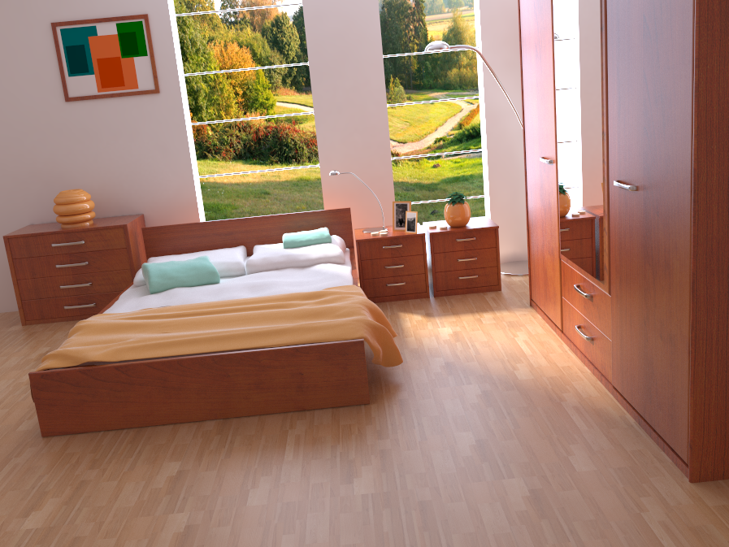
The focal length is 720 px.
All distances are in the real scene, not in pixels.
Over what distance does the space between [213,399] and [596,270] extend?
1723 millimetres

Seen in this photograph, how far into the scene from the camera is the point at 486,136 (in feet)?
16.7

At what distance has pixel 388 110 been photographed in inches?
276

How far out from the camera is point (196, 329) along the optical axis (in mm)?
3357

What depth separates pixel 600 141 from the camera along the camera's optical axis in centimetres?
283

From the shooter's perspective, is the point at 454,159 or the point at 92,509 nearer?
the point at 92,509

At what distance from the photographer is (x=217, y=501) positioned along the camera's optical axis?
2497mm

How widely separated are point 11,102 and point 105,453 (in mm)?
3059

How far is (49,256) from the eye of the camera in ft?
15.7

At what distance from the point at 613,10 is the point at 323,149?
2.76m

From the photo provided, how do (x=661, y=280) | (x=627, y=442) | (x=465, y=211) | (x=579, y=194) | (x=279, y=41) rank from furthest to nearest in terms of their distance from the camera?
(x=279, y=41) → (x=465, y=211) → (x=579, y=194) → (x=627, y=442) → (x=661, y=280)

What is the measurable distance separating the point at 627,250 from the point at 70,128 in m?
3.89

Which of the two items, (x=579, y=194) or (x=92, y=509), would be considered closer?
(x=92, y=509)

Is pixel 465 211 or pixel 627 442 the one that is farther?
pixel 465 211

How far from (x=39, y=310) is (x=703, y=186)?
4.24 m

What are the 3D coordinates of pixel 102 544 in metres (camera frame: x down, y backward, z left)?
(0.86, -2.32, 0.83)

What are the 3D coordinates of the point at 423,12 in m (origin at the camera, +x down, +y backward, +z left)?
(-2.45, -6.72, -0.56)

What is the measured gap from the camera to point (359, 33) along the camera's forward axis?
16.0 feet

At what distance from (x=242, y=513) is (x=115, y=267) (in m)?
2.83

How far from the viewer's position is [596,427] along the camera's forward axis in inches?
109

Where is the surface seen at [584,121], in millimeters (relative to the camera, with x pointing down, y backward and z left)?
(-633, -2988, -917)

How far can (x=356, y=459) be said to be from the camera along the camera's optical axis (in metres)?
2.69

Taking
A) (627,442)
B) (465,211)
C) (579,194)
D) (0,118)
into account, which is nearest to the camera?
(627,442)
